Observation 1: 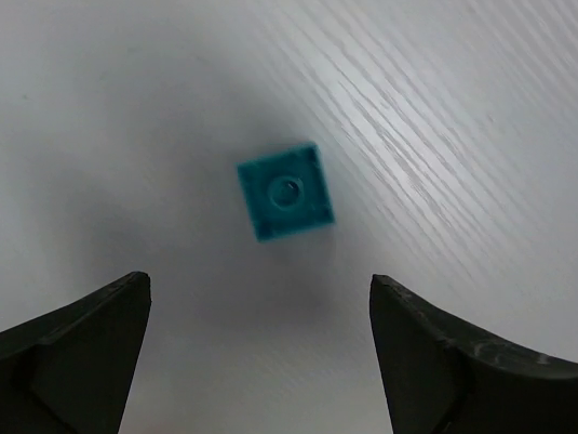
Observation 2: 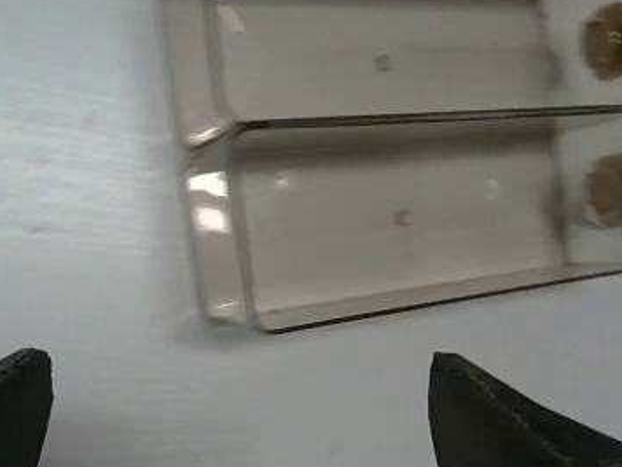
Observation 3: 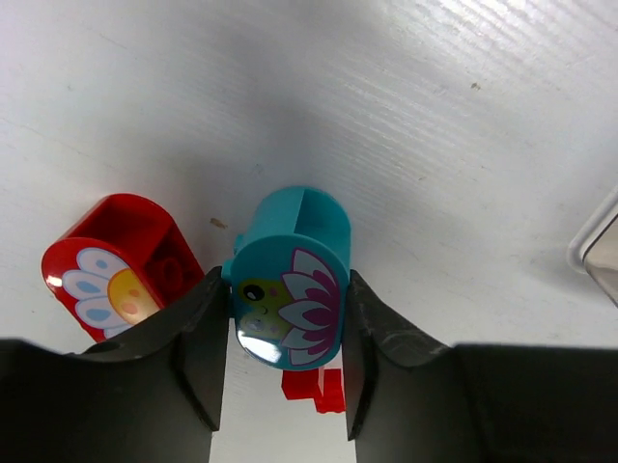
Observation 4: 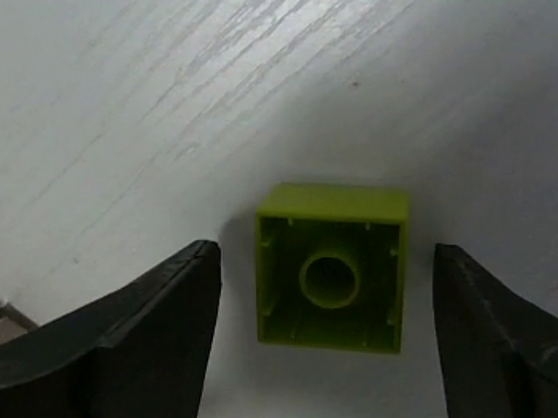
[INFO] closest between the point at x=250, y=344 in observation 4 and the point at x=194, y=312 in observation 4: The point at x=194, y=312 in observation 4
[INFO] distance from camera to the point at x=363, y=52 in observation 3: 11.2 centimeters
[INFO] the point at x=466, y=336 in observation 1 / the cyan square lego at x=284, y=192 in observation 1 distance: 10.7 centimeters
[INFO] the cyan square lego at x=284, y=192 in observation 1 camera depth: 18.2 centimeters
